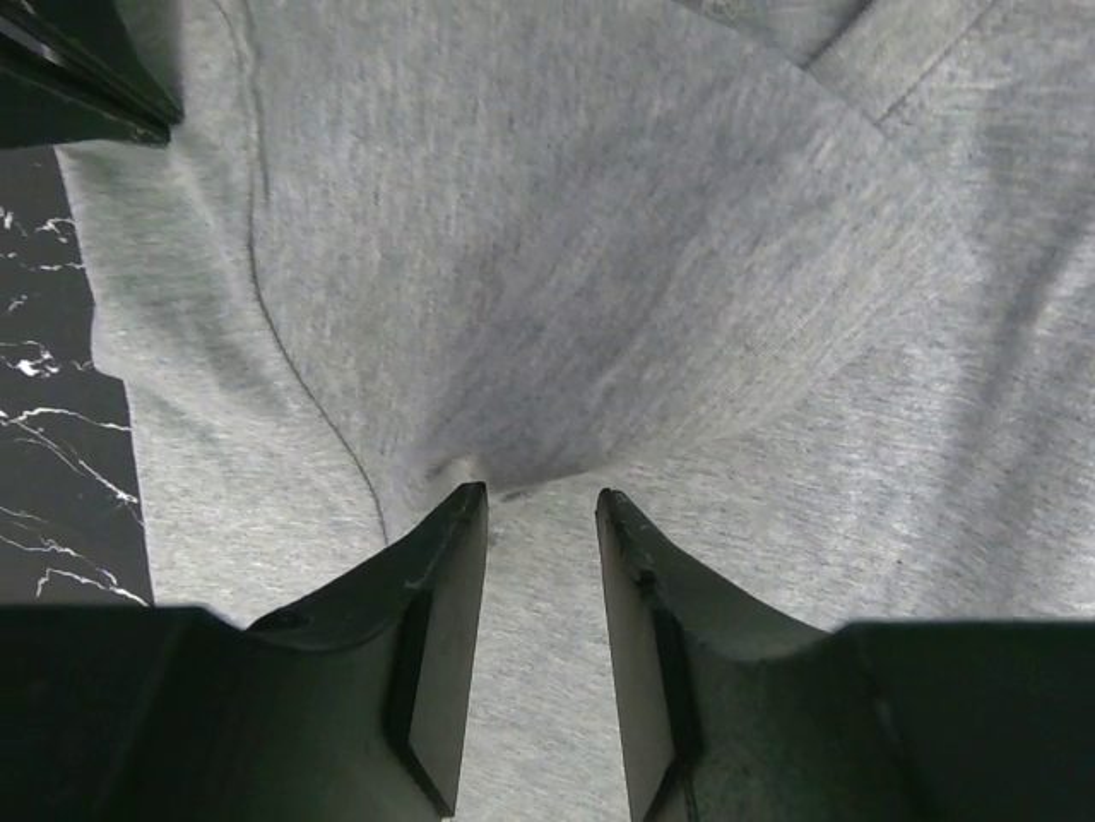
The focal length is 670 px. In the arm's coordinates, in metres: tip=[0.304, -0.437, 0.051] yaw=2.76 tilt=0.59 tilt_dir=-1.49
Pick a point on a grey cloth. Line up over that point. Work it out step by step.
Grey cloth: at (599, 257)
Going straight down, the gripper lands at: (568, 464)
Error right in the image ≈ 0.005 m
Error up in the image ≈ 0.052 m
Image right, in the arm's axes = (cos(yaw), sin(yaw)) = (cos(2.76), sin(2.76)) = (-0.928, 0.372)
Image up, in the arm's axes = (-sin(yaw), cos(yaw)) = (-0.372, -0.928)
Move = error right × image right + error up × image up = 0.005 × (-0.928, 0.372) + 0.052 × (-0.372, -0.928) = (-0.024, -0.046) m
Goal = tip + move = (0.304, -0.437) + (-0.024, -0.046) = (0.280, -0.483) m
Distance to move = √((-0.024)² + (-0.046)²) = 0.052 m
Lined up already (within 0.02 m)? 0.052 ≥ 0.02, so no
